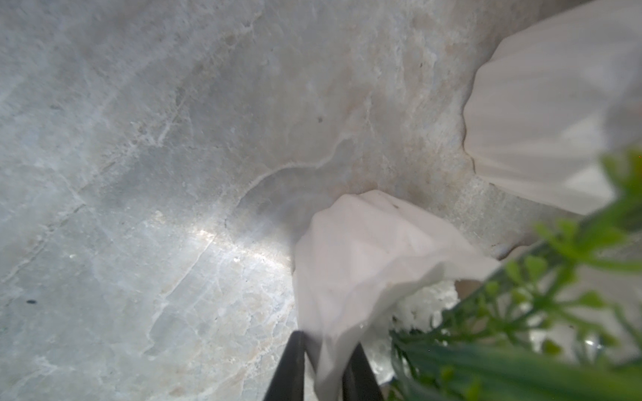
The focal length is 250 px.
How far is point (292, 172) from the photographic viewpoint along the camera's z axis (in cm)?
13.5

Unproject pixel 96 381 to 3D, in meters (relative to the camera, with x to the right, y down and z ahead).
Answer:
(-0.130, 0.098, 0.147)

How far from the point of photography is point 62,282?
129 millimetres

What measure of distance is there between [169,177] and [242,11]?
81mm

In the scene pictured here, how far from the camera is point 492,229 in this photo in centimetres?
16.9

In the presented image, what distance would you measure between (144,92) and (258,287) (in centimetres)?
10.9

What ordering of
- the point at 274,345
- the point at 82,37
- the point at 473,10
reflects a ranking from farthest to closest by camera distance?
1. the point at 274,345
2. the point at 473,10
3. the point at 82,37

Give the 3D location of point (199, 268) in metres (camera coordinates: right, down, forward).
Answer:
(-0.067, 0.035, 0.140)

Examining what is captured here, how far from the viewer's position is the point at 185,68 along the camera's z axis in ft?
0.375

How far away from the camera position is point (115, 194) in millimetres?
123

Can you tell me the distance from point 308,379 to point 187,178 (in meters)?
0.146

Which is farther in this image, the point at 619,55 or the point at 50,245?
the point at 50,245

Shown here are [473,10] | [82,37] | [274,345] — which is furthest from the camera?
[274,345]

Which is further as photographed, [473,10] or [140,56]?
[473,10]

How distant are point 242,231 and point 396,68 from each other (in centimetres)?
11.6

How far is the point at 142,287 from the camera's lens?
0.449ft

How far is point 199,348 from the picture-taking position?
0.153m

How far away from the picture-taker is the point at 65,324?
13.5cm

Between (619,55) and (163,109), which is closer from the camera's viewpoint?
(619,55)

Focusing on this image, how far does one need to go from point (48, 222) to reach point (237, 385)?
0.444 feet

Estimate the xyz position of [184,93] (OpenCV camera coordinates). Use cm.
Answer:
(-6.4, -4.7, 11.7)

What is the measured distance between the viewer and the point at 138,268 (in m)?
0.134

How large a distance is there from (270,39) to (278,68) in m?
0.012
